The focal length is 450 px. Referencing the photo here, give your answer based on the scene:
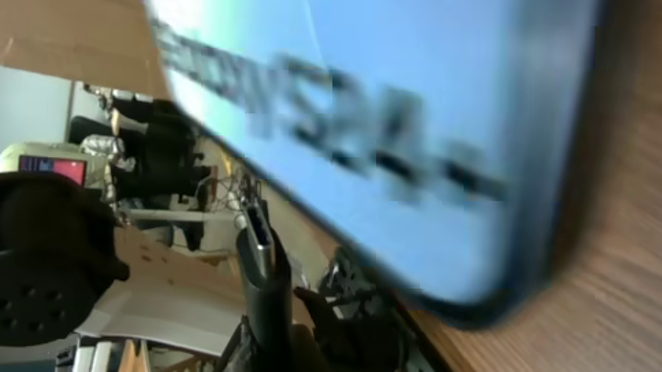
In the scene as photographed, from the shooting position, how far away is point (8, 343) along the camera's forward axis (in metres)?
0.23

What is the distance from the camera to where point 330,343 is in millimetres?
404

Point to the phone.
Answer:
(371, 63)

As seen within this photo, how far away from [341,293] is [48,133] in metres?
3.96

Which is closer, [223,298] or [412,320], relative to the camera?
[223,298]

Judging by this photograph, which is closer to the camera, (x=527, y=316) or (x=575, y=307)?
(x=575, y=307)

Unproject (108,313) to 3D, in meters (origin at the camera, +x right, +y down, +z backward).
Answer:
(-0.140, 0.080, -0.265)

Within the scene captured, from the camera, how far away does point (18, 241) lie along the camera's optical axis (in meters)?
0.22

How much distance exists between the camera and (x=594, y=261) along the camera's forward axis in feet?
1.19

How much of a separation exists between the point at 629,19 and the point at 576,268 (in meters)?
0.19

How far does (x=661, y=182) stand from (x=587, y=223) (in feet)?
0.18

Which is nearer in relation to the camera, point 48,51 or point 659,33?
point 659,33

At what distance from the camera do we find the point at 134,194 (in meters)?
3.46

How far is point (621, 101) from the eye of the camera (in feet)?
1.17

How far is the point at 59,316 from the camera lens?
0.23 metres

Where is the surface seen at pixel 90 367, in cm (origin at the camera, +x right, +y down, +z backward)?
(-106.3, 80.5, -186.2)

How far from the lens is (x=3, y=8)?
62.3cm

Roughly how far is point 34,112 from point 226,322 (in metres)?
4.10
